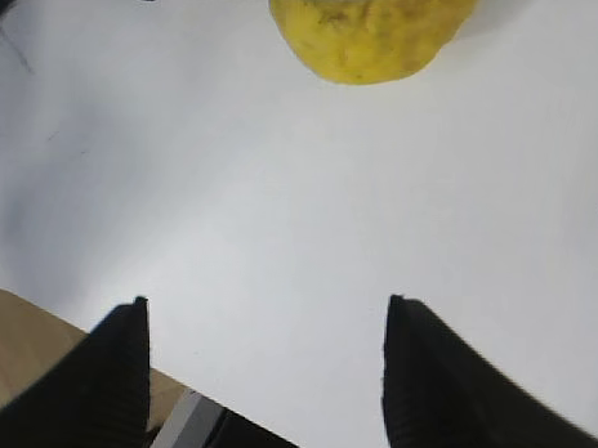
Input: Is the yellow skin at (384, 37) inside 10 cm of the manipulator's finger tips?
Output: no
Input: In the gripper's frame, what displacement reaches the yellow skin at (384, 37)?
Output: right by 4.4 cm; up by 3.7 cm; forward by 12.1 cm
